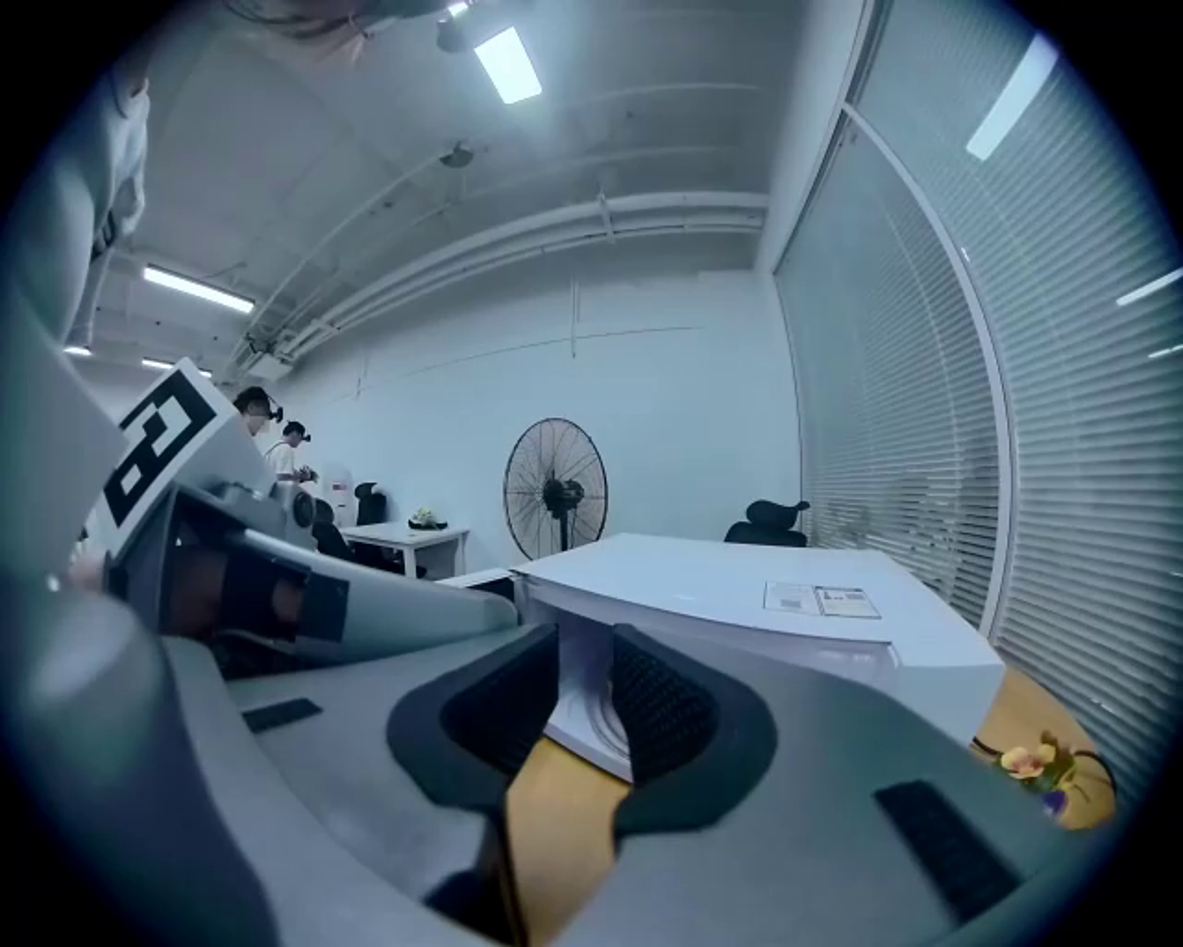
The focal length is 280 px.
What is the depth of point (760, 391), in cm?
154.2
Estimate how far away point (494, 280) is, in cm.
206.0
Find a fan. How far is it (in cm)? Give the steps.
Pixel: (557, 485)
Edge pixels: (504, 499), (604, 471)
Size in pixels = √((604 − 504)² + (499 − 471)²) = 104 px
Real size ≈ 56.5 cm
Distance = focal length × real size / size in pixels = 280 × 56.5 / 104 = 152.1 cm
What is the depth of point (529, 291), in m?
1.980
